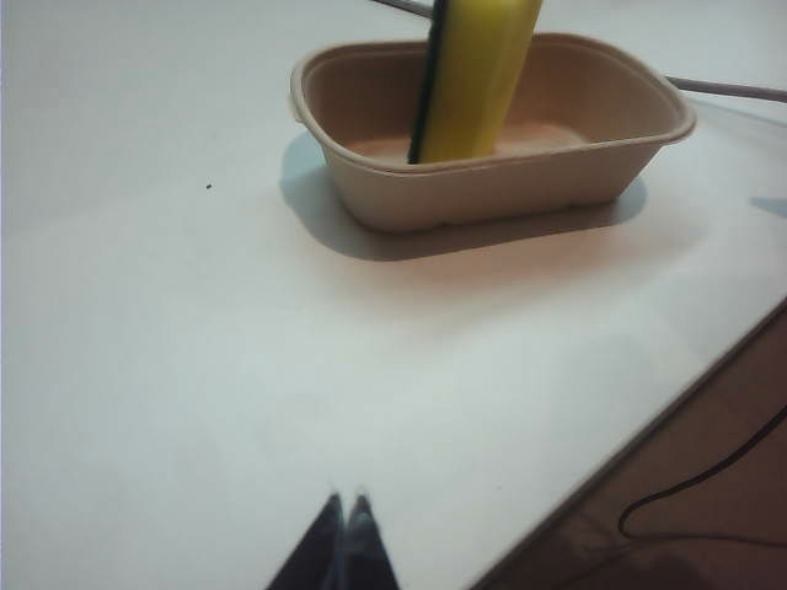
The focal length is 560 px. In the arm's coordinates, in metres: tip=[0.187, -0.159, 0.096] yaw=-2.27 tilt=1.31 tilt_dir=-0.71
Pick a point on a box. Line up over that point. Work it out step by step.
Box: pixel (493, 184)
Where the gripper would land: below the picture
Error right in the picture ~ 0.048 m
Error up in the picture ~ 0.170 m
Picture right, in the arm's axes = (cos(yaw), sin(yaw)) = (cos(-2.27), sin(-2.27)) = (-0.644, -0.765)
Picture up, in the arm's axes = (-sin(yaw), cos(yaw)) = (0.765, -0.644)
Move = error right * picture right + error up * picture up = 0.048 * (-0.644, -0.765) + 0.170 * (0.765, -0.644) = (0.099, -0.146) m
New position = tip + move = (0.187, -0.159) + (0.099, -0.146) = (0.286, -0.305) m
Distance to move = sqrt(0.099**2 + (-0.146)**2) = 0.176 m
Lined up to begin with (within 0.02 m)? 0.176 >= 0.02, so no
